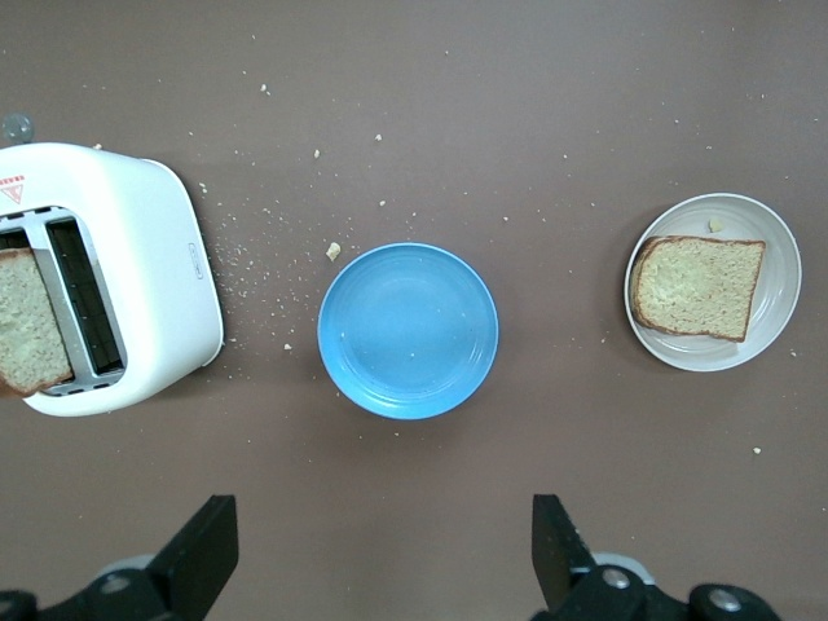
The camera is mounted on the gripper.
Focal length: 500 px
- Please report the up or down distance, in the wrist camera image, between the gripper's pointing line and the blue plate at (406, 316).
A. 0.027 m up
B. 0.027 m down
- A
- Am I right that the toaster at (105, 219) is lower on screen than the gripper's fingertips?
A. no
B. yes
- A
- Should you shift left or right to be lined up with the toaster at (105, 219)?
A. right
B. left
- B
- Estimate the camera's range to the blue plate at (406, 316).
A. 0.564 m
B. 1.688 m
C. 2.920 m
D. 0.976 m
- A
